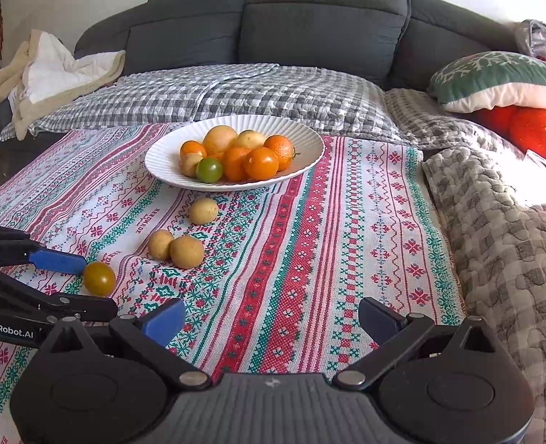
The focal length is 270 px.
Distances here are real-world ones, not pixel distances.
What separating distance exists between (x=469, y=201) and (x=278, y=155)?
215 millimetres

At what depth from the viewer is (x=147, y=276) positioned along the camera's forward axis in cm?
19.6

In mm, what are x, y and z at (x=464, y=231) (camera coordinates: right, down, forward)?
(200, 6, 228)

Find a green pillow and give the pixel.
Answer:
(497,78)

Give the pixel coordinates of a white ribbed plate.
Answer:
(310, 136)

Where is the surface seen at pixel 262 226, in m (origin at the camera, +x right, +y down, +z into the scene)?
(-0.010, 0.004, 0.246)

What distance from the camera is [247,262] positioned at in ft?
0.704

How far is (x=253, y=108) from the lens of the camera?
43.7 centimetres

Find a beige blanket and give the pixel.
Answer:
(39, 82)

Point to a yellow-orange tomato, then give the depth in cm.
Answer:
(99, 279), 17.3 cm

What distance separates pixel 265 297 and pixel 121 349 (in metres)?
0.123

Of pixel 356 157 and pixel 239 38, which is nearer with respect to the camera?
pixel 356 157

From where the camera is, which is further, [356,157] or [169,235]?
[356,157]

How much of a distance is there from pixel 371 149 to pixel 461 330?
315 mm

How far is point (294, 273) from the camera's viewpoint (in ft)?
0.666

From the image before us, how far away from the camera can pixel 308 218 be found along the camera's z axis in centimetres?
24.7

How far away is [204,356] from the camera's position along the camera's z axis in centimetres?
14.8

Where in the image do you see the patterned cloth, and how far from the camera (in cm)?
[345,226], 23.9 cm

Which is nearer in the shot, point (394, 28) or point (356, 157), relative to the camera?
point (356, 157)

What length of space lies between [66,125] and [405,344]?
0.871 m

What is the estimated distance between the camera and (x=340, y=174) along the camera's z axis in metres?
0.316

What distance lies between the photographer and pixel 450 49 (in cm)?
58.7
